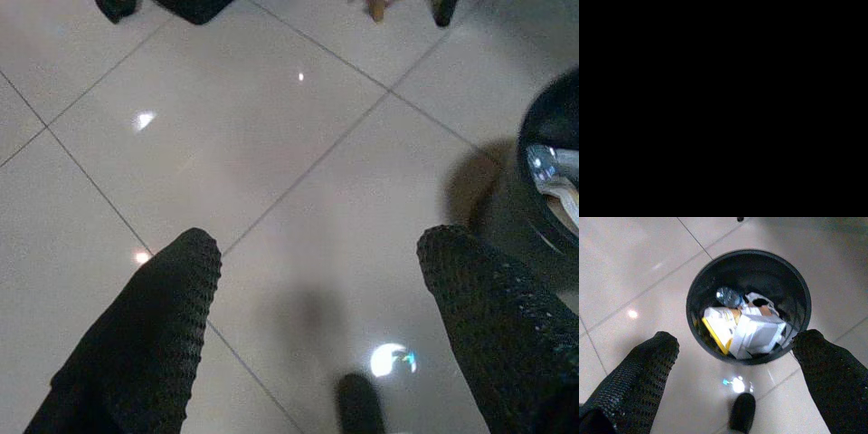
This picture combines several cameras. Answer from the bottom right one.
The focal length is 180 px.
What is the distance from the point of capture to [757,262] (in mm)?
429

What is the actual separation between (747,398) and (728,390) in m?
0.065

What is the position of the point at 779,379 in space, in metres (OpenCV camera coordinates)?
(0.179, 0.175, 0.577)

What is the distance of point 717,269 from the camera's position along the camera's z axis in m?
0.433

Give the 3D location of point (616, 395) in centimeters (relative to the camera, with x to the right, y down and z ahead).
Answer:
(-3.3, 2.2, 5.7)

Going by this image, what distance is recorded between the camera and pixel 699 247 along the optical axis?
2.414 feet

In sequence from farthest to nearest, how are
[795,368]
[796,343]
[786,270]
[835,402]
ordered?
[795,368], [786,270], [796,343], [835,402]

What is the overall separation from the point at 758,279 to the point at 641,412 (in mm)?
474

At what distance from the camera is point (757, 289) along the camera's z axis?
0.534m

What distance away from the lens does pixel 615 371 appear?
0.214ft

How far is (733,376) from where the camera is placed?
60.0 cm

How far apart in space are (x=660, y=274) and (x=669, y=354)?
0.709 meters

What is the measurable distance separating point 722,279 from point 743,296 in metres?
0.106

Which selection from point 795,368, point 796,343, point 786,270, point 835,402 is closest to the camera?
point 835,402

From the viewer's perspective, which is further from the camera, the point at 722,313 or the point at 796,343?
the point at 722,313

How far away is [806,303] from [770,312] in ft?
0.435

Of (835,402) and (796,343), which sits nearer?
(835,402)

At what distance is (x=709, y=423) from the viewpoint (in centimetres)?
57.9

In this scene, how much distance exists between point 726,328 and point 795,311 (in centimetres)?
16.8

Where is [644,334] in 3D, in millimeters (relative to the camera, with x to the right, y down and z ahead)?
(-287, 37, 676)

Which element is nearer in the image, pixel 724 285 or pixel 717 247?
pixel 724 285

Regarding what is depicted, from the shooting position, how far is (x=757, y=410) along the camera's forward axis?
1.862 ft

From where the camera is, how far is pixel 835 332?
23.09 inches
